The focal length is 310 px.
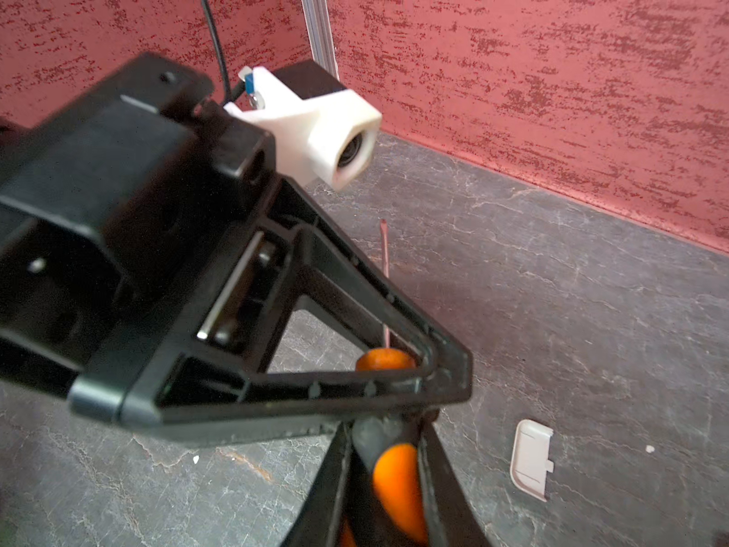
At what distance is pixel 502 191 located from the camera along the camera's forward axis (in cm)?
49.3

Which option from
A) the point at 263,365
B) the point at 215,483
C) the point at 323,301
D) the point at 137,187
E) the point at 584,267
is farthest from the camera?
the point at 584,267

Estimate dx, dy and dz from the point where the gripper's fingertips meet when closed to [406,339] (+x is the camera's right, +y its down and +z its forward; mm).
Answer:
(10, -29, 0)

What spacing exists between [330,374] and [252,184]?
0.05 metres

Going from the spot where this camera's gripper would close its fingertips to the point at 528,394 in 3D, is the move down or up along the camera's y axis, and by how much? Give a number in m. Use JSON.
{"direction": "down", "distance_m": 0.066}

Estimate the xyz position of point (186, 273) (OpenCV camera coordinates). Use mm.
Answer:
(-42, 0, 75)

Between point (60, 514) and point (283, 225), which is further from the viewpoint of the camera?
point (60, 514)

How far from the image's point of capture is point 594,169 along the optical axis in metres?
0.44

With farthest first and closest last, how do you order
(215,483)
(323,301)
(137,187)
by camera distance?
(215,483)
(323,301)
(137,187)

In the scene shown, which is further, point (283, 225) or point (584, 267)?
point (584, 267)

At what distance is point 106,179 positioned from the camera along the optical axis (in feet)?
0.19

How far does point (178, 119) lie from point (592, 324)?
41.3cm

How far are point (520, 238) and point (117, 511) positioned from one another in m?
0.53

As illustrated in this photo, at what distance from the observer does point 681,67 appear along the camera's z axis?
1.039 ft

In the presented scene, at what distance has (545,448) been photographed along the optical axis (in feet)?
0.91

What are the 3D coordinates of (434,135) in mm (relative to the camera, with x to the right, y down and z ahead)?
(141, -257, 599)

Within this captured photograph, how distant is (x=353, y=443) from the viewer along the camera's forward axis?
0.08 metres

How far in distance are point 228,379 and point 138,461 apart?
0.35m

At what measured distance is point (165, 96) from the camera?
67 mm

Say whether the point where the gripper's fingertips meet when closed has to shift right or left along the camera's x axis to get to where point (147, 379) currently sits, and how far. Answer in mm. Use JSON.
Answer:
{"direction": "left", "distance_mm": 45}

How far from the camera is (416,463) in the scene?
2.96 inches

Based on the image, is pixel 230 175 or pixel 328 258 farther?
pixel 328 258

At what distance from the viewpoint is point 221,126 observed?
7.7cm

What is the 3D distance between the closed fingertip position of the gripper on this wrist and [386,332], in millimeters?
31

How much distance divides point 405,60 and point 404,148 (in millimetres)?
140

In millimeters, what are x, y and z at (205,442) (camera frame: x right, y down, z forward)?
(-34, 34, 69)

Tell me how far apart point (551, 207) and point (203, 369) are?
20.30 inches
